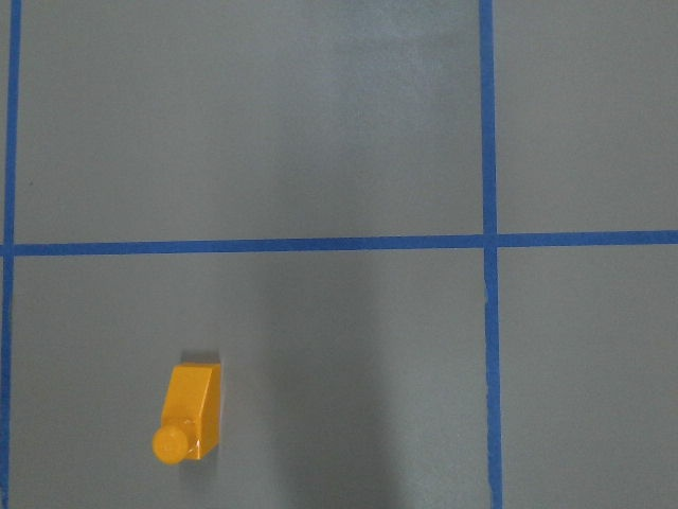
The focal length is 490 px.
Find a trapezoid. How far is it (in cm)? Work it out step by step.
Position in the image: (191, 414)
Edge pixels: (185, 459), (189, 361)
Span in the image = √((189 - 185)² + (459 - 361)²) = 98 px
Physical span ≈ 7.2 cm
Distance = focal length × physical span / span in the image = 490 × 7.2 / 98 = 36.0 cm
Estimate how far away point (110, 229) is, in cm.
40.9
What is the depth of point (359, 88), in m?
0.39
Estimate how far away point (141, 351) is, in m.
0.40
